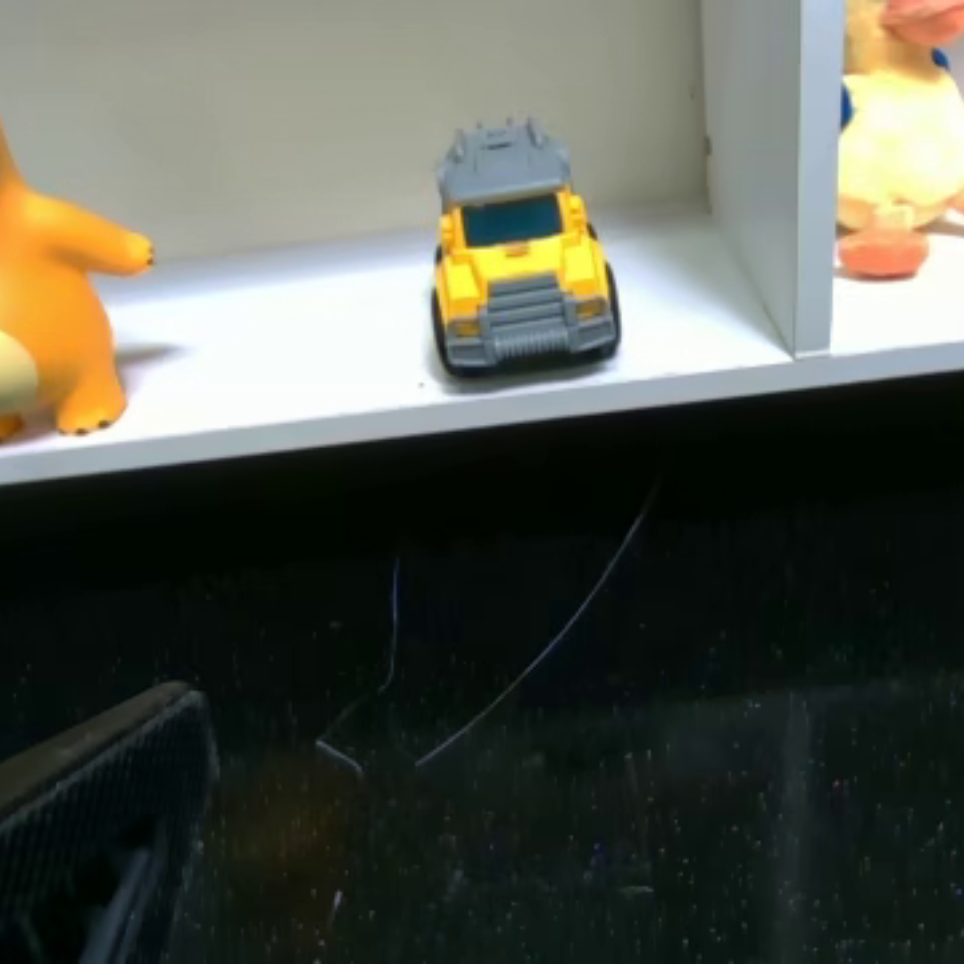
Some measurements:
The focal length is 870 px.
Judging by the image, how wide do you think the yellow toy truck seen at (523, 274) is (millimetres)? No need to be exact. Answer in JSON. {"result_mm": 53}
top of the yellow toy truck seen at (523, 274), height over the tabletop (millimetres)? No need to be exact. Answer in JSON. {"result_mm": 169}
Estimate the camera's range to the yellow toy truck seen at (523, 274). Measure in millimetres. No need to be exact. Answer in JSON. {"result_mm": 280}
